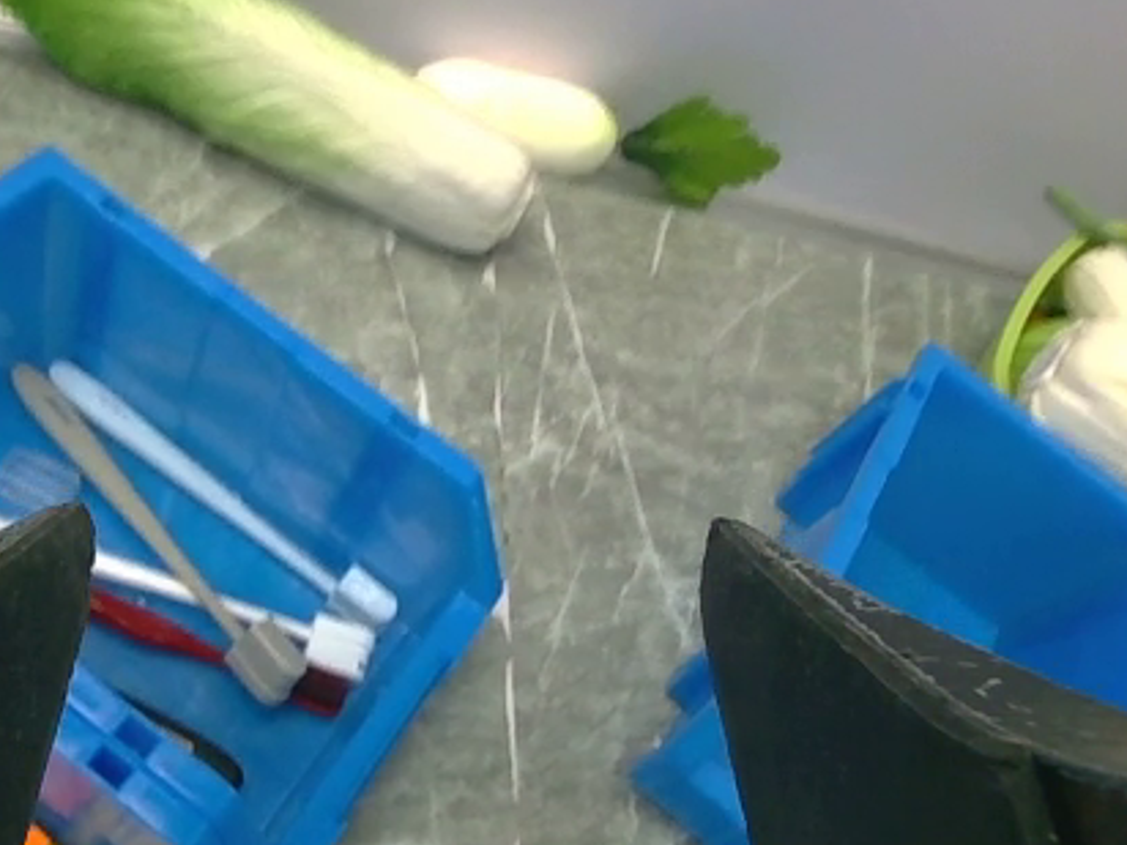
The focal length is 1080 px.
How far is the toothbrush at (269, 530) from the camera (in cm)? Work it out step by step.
Physical span ≈ 18.3 cm
Edges: (49, 374), (392, 617)
Apparent span = √((392 - 49)² + (617 - 374)²) = 420 px
Distance from the camera = focal length × physical span / apparent span = 1080 × 18.3 / 420 = 47.1 cm
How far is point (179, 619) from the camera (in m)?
0.429
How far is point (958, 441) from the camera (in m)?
0.515
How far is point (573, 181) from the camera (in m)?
0.661
